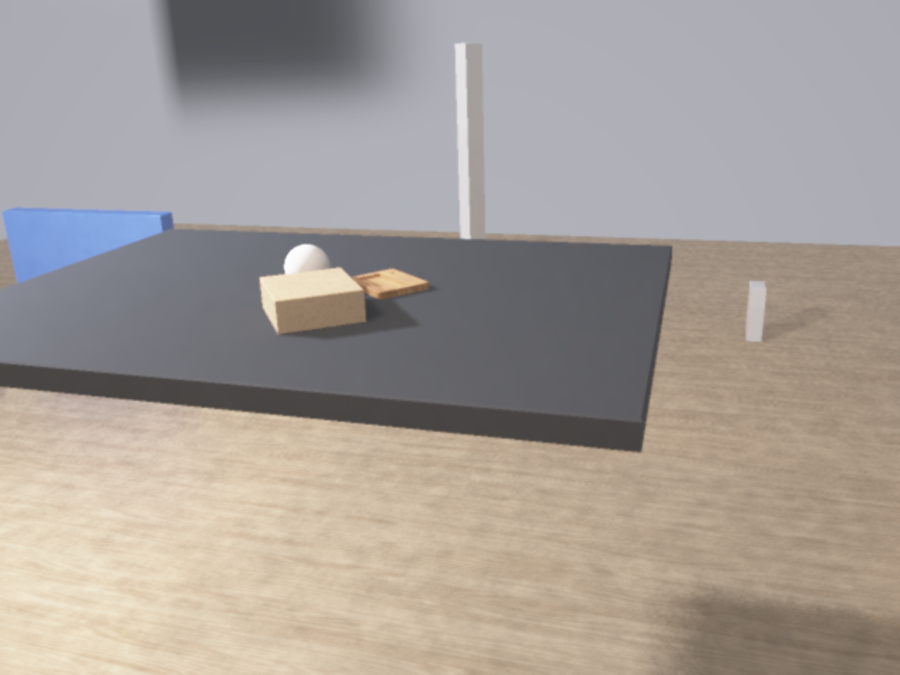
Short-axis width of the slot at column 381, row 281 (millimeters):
35
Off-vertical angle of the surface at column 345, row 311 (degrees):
0
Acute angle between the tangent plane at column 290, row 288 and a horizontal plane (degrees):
0
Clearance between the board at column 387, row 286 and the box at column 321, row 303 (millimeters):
30
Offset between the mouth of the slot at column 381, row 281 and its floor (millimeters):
4
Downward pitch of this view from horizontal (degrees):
20
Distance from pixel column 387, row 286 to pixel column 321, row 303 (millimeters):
157
